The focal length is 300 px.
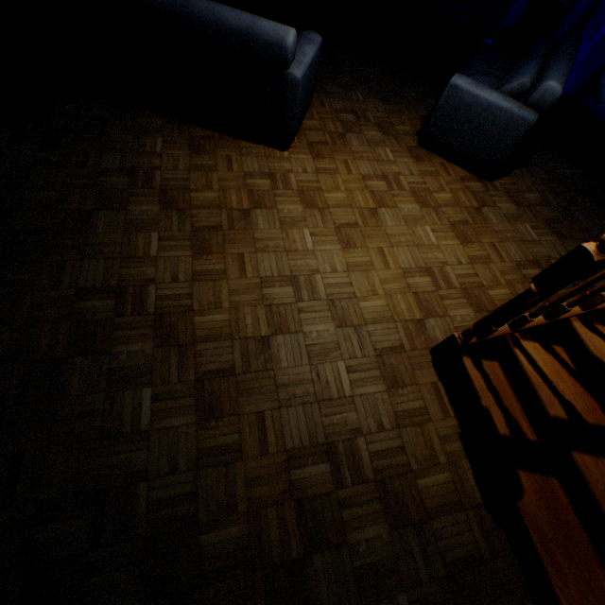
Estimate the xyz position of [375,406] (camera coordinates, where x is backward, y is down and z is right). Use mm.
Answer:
(-2023, 692, 490)

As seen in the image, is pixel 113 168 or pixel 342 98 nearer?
pixel 113 168

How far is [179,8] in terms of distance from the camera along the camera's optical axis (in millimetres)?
2367

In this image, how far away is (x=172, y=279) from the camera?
2.24 meters

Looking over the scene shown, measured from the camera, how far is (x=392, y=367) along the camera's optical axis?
2186 millimetres

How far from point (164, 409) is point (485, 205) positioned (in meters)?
3.68

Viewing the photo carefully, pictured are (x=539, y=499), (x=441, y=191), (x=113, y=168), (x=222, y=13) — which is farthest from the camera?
(x=441, y=191)

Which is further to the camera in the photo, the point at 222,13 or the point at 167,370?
the point at 222,13

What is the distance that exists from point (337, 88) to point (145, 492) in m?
4.87

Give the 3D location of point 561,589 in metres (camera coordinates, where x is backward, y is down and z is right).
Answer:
(-1.53, 1.45, 1.31)

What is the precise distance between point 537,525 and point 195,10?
13.6ft

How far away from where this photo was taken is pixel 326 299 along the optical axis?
7.82 ft

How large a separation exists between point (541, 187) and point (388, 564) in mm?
4340

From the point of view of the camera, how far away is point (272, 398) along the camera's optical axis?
193 centimetres

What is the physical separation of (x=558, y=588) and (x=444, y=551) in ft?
1.73

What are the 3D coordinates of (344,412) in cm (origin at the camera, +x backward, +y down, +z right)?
(-197, 72, 27)

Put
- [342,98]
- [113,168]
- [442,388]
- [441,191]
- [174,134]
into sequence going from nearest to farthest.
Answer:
1. [442,388]
2. [113,168]
3. [174,134]
4. [441,191]
5. [342,98]

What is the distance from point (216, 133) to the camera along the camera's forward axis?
3.20 meters

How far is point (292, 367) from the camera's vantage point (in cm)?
206

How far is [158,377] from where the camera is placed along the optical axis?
6.17 feet

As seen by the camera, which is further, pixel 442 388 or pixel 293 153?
pixel 293 153

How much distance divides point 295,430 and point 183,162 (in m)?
2.61

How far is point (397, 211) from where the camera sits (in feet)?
10.1
